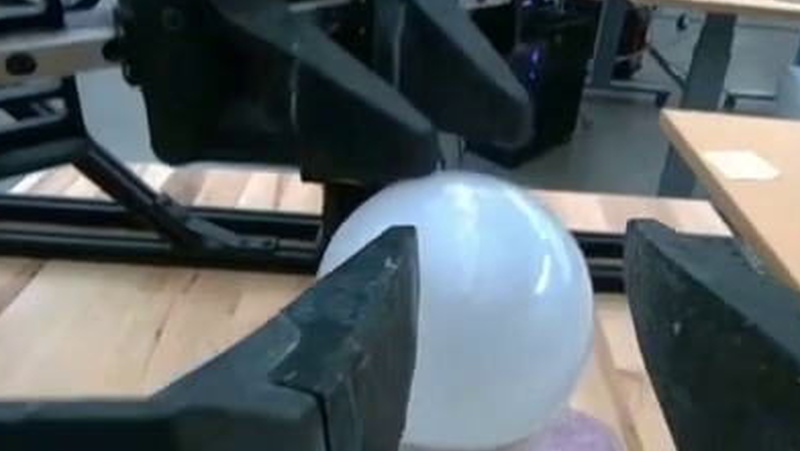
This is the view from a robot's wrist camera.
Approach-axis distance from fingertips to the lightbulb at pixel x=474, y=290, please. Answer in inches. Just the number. 0.4
